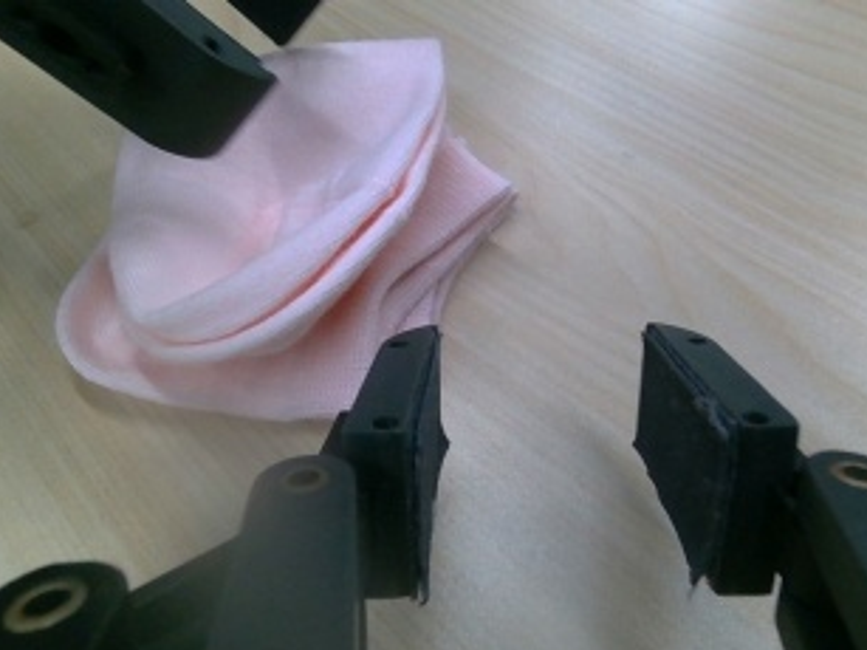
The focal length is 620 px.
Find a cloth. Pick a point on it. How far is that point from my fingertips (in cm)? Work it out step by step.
Where the fingertips would meet: at (536, 374), depth ≈ 11.2 cm
Cloth: at (278, 286), depth ≈ 11.3 cm
Ahead = object depth − fingertip depth = 11.3 − 11.2 = 0.1 cm
Right of the fingertips ≈ -4.7 cm
Down from the fingertips ≈ -1.6 cm
Straight-line distance = √(ahead² + right² + down²) = √(0.1² + (-4.7)² + (-1.6)²) = 5.0 cm
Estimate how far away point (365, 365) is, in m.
0.121
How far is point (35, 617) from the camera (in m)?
0.051
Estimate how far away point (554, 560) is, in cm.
10.9
